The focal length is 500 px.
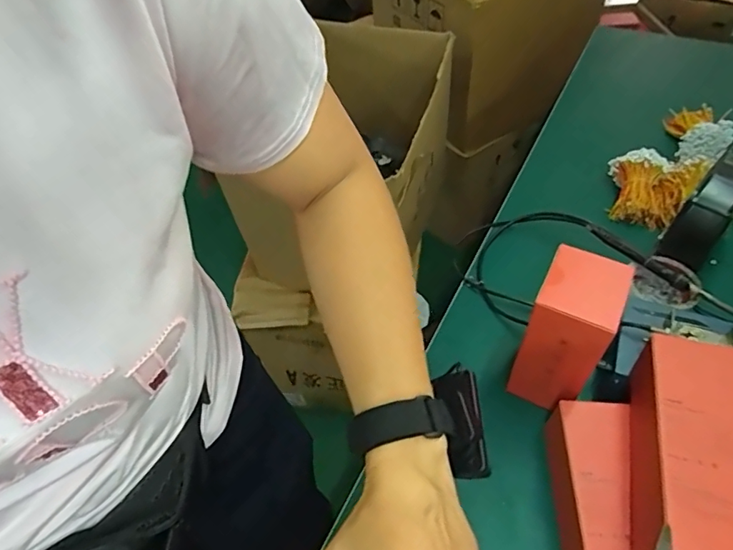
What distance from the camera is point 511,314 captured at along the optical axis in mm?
674

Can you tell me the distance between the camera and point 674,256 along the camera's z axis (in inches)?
26.49

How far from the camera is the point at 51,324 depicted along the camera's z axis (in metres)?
0.196

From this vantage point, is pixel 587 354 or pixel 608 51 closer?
pixel 587 354

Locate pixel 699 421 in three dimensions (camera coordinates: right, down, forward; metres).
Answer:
(0.283, 0.124, 0.428)

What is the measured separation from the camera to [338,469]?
1283 millimetres

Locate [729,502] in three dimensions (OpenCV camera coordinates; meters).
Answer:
(0.268, 0.168, 0.372)

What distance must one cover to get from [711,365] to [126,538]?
1.649ft

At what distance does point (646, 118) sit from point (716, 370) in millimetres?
916

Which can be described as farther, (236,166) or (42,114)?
(236,166)

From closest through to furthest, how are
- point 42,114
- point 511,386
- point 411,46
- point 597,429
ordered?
point 42,114, point 597,429, point 511,386, point 411,46

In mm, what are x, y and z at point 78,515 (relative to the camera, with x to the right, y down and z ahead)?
(-191, 159, 334)

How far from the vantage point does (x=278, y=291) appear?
1222mm

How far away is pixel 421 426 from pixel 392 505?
0.048 meters

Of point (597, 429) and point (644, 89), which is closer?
point (597, 429)

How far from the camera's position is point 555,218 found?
0.730m

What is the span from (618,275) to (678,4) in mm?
2047

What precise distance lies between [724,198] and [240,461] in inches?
25.73

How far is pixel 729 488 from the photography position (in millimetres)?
384

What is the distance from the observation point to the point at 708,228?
62.4 centimetres

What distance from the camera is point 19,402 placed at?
0.197 metres

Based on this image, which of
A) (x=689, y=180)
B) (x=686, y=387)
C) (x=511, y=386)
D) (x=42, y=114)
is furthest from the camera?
(x=689, y=180)

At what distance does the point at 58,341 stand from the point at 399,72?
113.7cm
